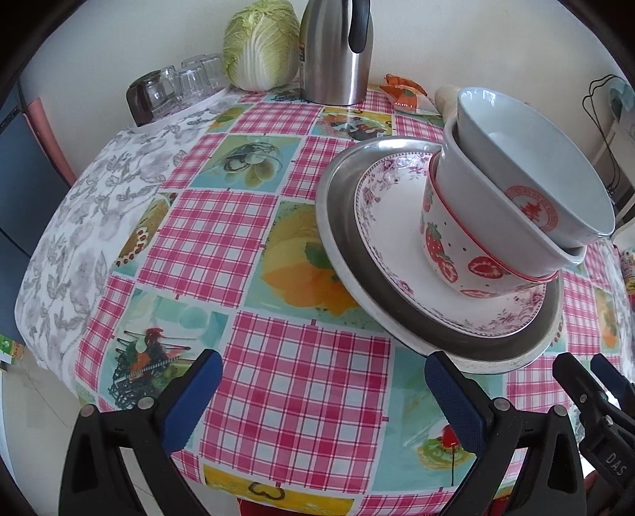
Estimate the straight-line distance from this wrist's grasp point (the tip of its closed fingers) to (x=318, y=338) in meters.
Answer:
0.050

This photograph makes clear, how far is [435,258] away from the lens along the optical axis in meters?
0.146

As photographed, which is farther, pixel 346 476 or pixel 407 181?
pixel 407 181

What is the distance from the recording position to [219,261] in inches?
8.14

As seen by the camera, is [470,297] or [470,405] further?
[470,297]

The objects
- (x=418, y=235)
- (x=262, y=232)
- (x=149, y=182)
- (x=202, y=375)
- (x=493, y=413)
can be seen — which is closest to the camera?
(x=493, y=413)

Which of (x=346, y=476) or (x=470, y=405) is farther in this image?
(x=346, y=476)

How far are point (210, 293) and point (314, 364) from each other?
0.105 m

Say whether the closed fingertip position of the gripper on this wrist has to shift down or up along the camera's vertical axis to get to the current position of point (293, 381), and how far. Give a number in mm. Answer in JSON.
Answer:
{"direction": "down", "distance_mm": 38}

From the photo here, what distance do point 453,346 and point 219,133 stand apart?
39.6cm

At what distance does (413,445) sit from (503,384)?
4.10 inches

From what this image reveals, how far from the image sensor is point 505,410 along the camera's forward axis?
54 millimetres

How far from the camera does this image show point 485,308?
0.505ft

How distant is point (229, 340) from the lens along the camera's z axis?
0.176 m

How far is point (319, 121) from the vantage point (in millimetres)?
313

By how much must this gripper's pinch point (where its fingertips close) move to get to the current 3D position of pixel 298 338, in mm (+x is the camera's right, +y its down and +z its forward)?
(-17, 9, 49)

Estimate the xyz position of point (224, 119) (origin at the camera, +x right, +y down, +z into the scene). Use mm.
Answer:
(-165, -272, 324)

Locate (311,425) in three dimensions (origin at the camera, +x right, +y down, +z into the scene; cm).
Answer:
(-0.7, 10.1, 14.7)

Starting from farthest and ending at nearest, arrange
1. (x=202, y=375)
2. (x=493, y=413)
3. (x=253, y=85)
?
(x=253, y=85), (x=202, y=375), (x=493, y=413)

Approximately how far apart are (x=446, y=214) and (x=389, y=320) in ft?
0.209

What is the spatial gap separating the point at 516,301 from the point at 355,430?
0.528 feet

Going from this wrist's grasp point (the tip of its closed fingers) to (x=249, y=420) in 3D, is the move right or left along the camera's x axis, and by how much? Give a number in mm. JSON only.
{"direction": "left", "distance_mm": 51}

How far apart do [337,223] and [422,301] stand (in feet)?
0.249

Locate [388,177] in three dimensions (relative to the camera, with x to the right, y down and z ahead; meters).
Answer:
(0.060, -0.091, 0.198)

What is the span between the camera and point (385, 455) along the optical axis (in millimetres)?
136

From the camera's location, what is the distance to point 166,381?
15.5cm

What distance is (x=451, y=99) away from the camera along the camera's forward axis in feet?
0.960
